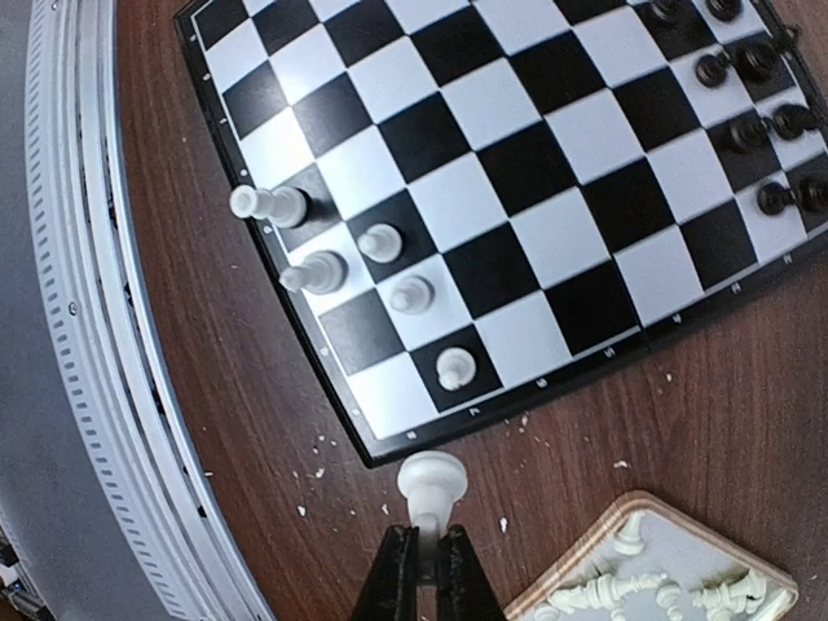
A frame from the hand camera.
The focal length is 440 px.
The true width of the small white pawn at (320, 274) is 1.7 cm.
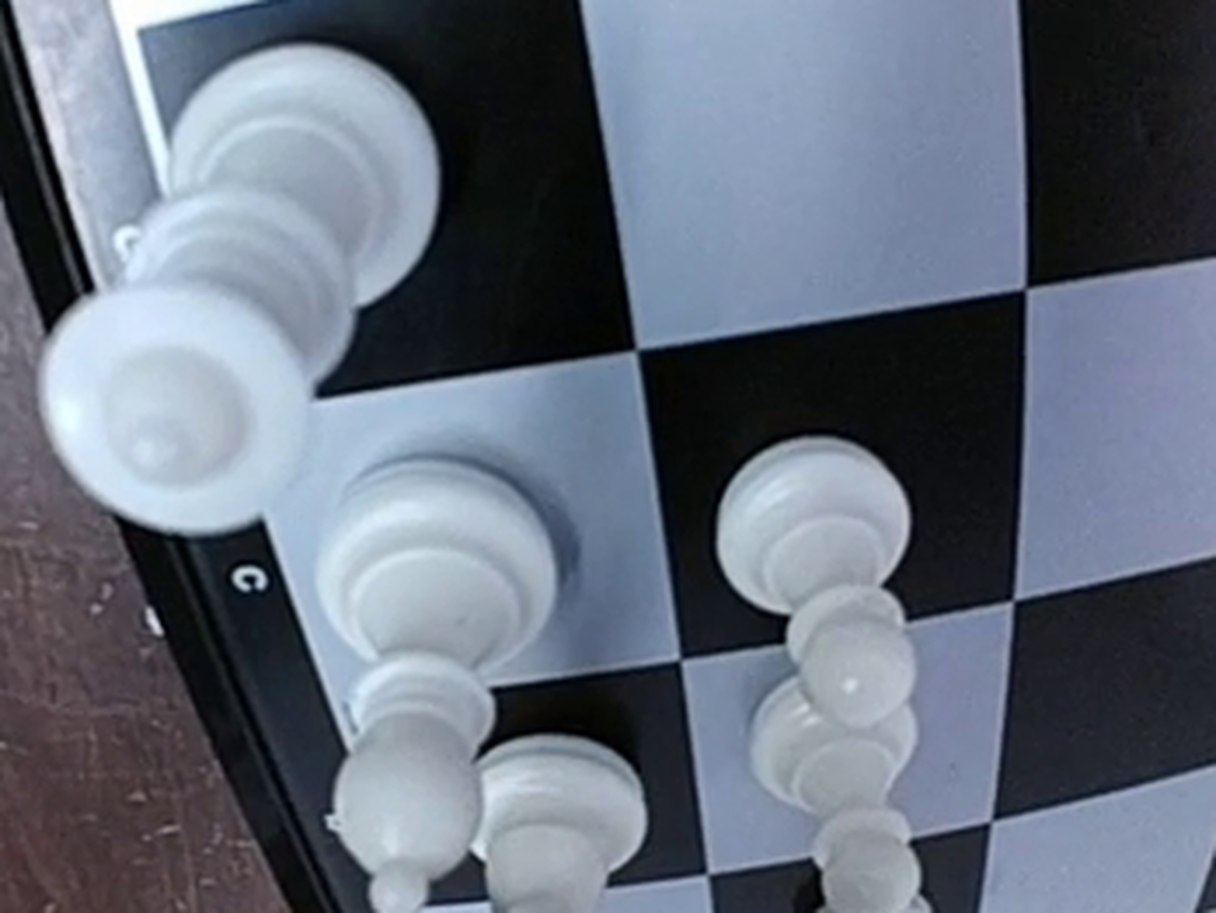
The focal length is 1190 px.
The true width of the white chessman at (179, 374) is 1.2 cm.
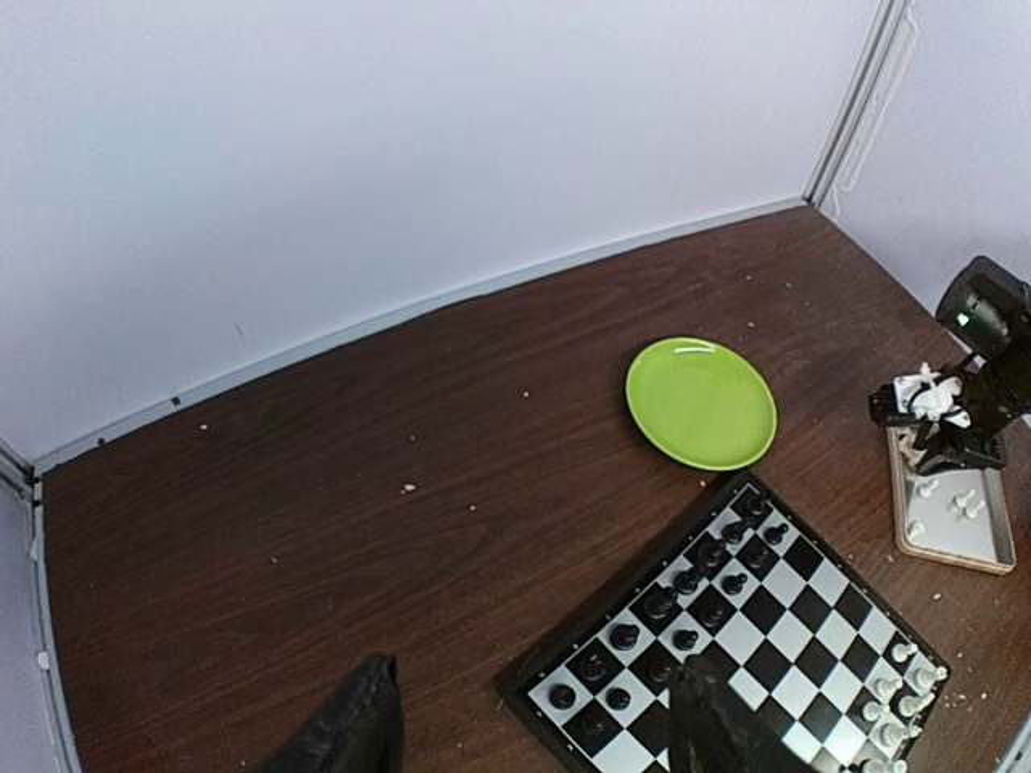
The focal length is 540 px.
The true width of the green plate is 15.1 cm.
